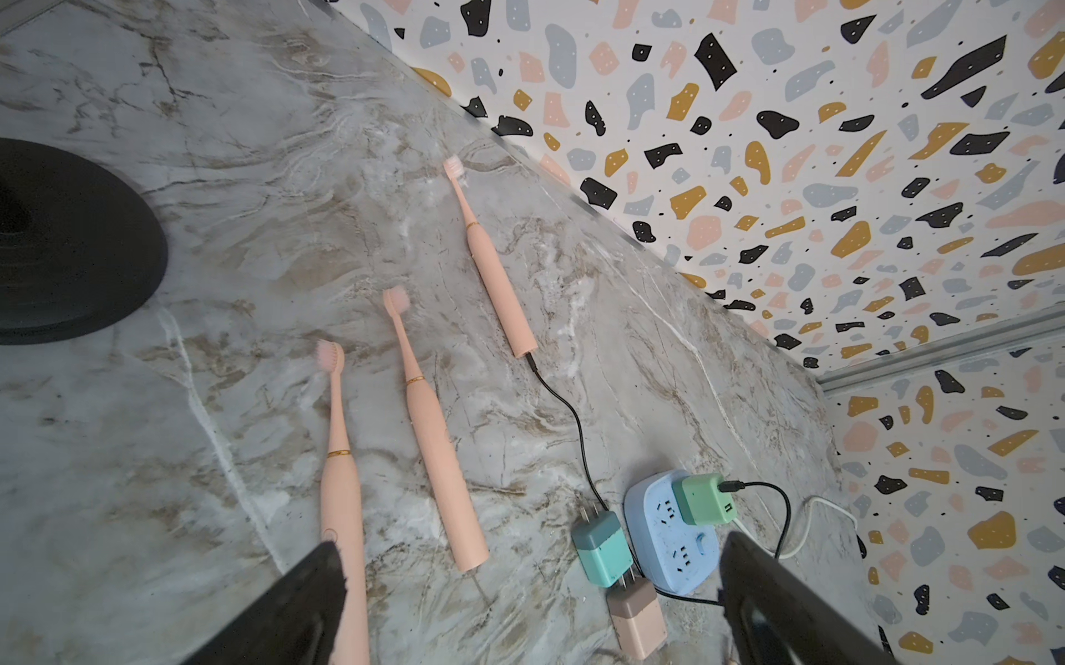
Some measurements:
### How wide is the green adapter from the gripper's point of view, in centimetres? Roughly is fine. Digits only.
5

### Need depth of the blue power strip from the camera. Use centimetres. Roughly is fine. Digits only.
36

